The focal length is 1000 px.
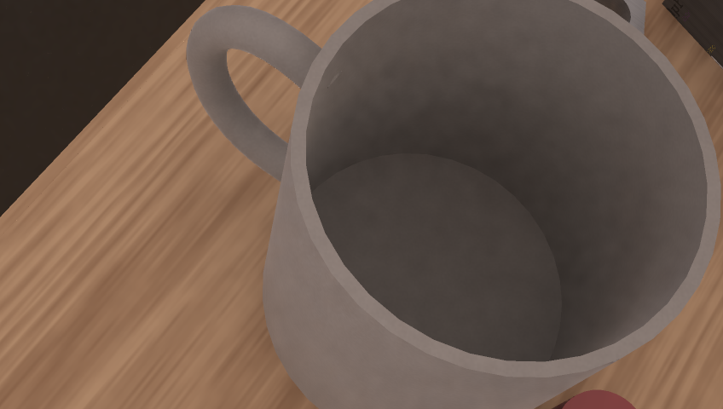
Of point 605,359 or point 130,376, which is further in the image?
point 130,376

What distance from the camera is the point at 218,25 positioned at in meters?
0.226

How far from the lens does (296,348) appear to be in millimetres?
250

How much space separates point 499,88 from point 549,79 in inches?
0.64

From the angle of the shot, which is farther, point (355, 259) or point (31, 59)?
point (31, 59)

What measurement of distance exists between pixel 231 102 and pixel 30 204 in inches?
2.67

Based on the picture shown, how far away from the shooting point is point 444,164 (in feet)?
0.993

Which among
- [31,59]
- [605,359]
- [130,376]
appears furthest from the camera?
[31,59]

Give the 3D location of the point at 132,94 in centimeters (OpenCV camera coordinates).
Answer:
(-6.8, -3.3, 30.0)

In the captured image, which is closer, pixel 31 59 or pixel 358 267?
pixel 358 267

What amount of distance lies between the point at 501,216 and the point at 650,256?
7.3 cm

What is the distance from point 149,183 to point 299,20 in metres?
0.072

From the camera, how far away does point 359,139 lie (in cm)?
28.0

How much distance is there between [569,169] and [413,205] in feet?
0.161

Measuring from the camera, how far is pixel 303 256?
203mm

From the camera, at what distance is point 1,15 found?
107.2cm

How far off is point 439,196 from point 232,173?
0.202 ft

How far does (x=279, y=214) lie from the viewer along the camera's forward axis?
8.85 inches

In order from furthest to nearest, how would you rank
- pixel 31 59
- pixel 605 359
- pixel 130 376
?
pixel 31 59, pixel 130 376, pixel 605 359

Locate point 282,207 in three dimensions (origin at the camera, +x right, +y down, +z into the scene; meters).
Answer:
(-0.017, 0.001, 0.216)

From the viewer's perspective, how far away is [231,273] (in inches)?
11.20

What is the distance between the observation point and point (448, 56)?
0.248 m

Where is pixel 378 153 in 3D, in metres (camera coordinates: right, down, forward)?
(0.005, -0.015, 0.298)
